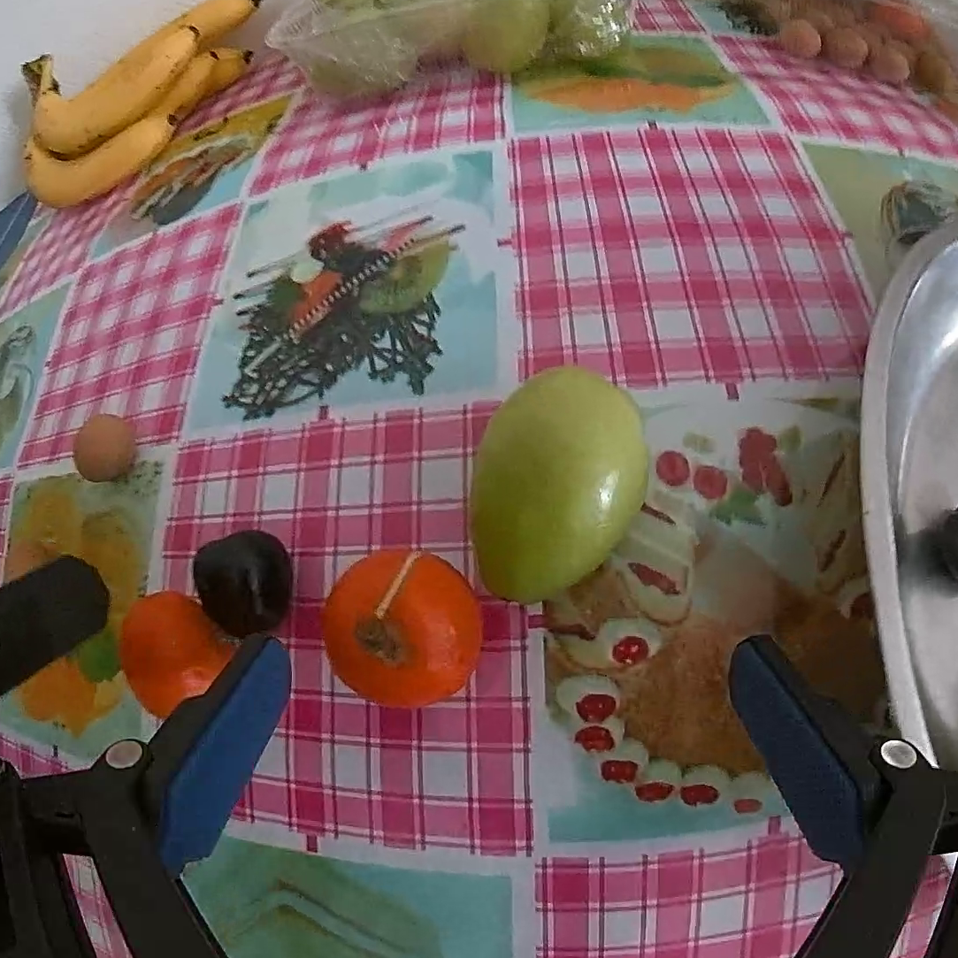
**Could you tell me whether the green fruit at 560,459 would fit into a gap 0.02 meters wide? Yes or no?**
No.

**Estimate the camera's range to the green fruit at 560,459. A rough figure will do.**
Maybe 11 centimeters.

